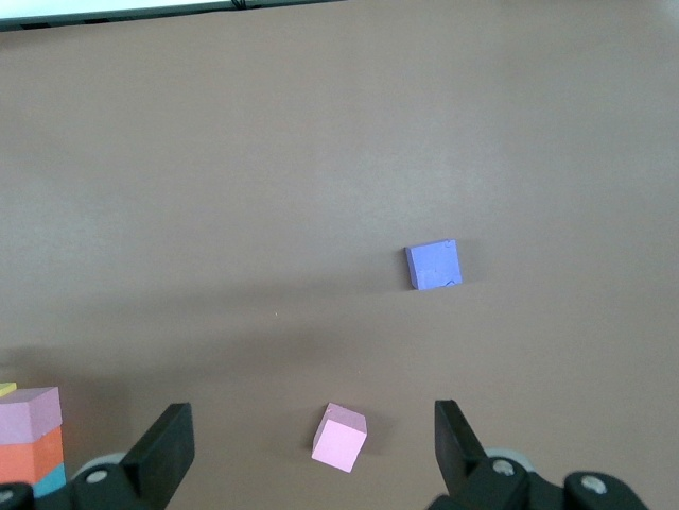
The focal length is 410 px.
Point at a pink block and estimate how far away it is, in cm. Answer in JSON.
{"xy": [343, 429], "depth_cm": 56.5}
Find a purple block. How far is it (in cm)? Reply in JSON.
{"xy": [432, 260], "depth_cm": 55.1}
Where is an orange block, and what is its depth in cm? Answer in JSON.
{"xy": [24, 462], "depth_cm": 57.6}
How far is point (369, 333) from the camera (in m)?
0.618
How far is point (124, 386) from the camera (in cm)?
62.7
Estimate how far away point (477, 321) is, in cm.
61.5
